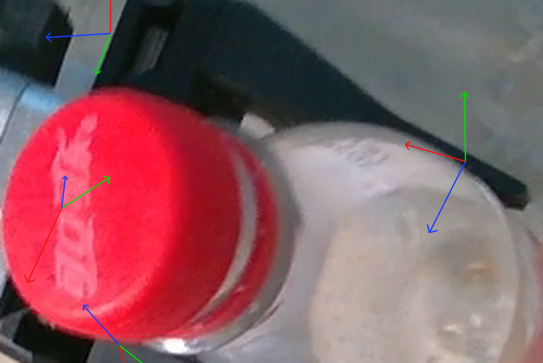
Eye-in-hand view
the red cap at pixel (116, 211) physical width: 3.5 cm
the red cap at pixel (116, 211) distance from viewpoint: 8.8 cm
